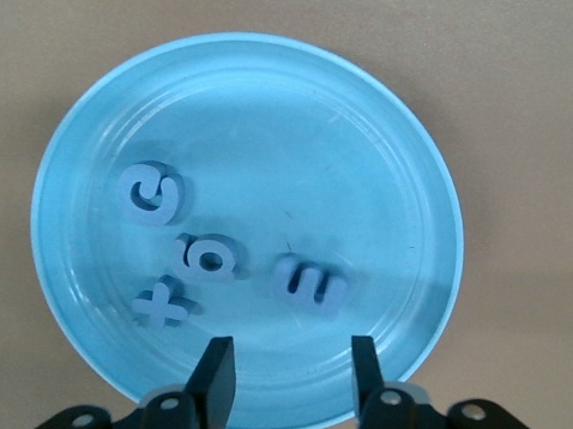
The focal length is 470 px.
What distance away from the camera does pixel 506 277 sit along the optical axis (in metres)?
0.229

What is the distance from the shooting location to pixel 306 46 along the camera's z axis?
0.594 feet

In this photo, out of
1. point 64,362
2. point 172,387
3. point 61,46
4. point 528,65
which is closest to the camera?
point 172,387

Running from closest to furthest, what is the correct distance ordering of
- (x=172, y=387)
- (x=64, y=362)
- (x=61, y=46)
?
(x=172, y=387)
(x=61, y=46)
(x=64, y=362)

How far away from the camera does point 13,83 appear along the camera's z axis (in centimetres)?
22.6

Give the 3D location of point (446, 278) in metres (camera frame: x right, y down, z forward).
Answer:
(0.074, 0.030, 0.210)

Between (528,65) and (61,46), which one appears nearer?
(528,65)

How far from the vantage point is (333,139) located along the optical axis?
212 millimetres

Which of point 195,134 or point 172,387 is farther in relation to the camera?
point 195,134

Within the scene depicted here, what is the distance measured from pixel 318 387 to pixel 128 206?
0.438ft

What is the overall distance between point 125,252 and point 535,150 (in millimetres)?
207

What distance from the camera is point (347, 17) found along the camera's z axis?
201 millimetres

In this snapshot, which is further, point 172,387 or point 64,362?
point 64,362

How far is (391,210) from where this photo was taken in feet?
0.715

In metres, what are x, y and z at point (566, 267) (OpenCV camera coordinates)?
(0.142, 0.027, 0.225)

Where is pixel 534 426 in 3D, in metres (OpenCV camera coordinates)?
(0.139, 0.119, 0.254)

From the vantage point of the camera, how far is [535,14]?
0.191m

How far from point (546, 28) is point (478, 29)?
3.0 cm

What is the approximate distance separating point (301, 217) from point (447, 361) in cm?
11.3

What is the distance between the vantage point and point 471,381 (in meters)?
0.250

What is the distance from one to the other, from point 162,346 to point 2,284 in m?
0.092

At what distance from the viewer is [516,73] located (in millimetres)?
200

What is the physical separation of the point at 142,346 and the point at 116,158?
0.100 metres
